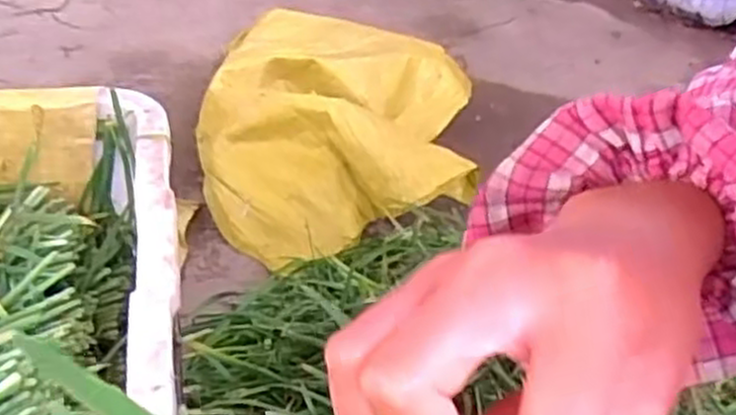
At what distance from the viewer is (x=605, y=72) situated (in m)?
1.838

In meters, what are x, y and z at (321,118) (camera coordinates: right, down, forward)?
(-0.068, -0.130, 1.155)

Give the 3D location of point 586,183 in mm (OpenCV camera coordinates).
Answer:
(71, -8, 259)

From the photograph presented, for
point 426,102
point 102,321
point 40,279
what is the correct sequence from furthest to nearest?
1. point 426,102
2. point 102,321
3. point 40,279

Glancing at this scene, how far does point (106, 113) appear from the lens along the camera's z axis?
0.705 metres

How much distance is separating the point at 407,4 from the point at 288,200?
991mm

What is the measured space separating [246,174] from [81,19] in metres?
0.789

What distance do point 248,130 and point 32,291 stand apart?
2.027ft

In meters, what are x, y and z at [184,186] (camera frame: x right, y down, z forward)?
(-0.288, -0.033, 1.241)

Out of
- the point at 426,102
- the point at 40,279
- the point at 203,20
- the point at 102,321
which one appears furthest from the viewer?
the point at 203,20

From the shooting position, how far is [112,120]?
70.1cm

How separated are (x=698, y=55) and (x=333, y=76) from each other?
1.102 meters

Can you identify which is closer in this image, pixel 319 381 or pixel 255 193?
pixel 319 381

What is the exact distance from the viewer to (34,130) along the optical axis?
2.274ft

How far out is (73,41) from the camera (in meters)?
1.636

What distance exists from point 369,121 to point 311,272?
256mm

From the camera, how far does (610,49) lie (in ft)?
6.151

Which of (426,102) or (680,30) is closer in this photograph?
(426,102)

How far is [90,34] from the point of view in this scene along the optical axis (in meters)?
1.652

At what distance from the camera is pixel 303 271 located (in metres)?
1.046

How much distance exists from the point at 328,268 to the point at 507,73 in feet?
2.787

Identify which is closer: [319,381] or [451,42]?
[319,381]

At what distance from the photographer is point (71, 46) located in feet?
5.312
